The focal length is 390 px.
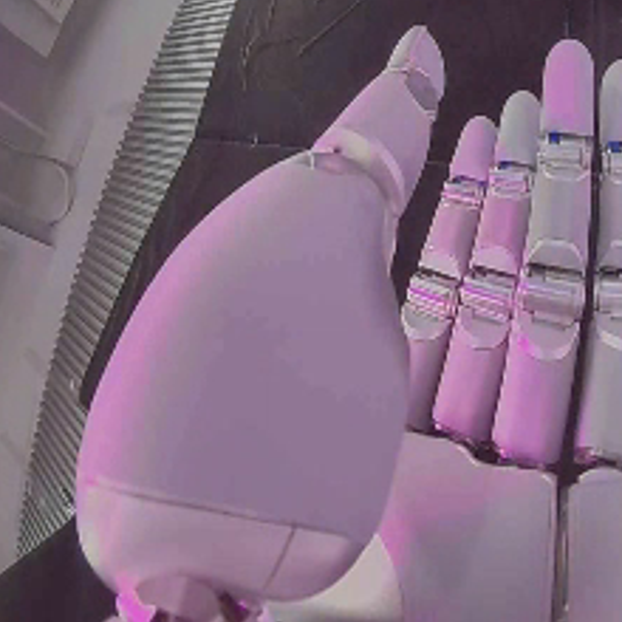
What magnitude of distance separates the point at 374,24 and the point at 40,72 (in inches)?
63.27

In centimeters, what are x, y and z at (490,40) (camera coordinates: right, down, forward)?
(37.3, -44.1, 65.0)

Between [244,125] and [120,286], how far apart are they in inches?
25.27

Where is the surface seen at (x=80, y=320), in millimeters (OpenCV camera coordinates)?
(-900, 65, 1384)

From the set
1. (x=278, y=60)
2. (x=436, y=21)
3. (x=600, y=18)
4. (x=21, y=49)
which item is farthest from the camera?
(x=21, y=49)

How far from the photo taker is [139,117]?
4.682ft

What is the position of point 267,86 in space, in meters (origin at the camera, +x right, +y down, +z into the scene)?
(-0.133, -0.501, 0.996)

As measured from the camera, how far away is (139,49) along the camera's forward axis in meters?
1.597

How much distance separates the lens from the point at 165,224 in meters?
1.138

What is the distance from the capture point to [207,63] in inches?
47.64

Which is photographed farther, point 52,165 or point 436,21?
point 52,165

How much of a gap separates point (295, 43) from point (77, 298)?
1179 mm

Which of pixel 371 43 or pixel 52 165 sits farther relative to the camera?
pixel 52 165

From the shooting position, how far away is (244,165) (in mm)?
985

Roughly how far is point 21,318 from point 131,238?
76.6 centimetres

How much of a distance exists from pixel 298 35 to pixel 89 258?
110.4 cm

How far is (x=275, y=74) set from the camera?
98.6 cm

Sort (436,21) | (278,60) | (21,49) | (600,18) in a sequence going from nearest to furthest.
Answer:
(600,18) → (436,21) → (278,60) → (21,49)

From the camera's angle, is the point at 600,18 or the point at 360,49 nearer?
the point at 600,18

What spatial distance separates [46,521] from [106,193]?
1.106m

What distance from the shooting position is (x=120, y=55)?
1.578 meters

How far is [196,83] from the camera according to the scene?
122.5cm

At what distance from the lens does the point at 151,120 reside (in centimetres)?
136.0
